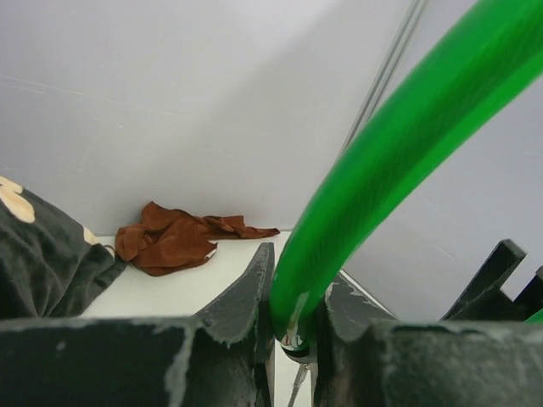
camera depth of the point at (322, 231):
0.08 m
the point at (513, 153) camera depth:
0.71 m
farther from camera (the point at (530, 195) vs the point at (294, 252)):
The point at (530, 195)
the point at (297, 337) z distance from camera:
0.10 m
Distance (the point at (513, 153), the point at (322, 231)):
0.80 m
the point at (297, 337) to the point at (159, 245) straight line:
0.57 m
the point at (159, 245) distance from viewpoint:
0.64 m
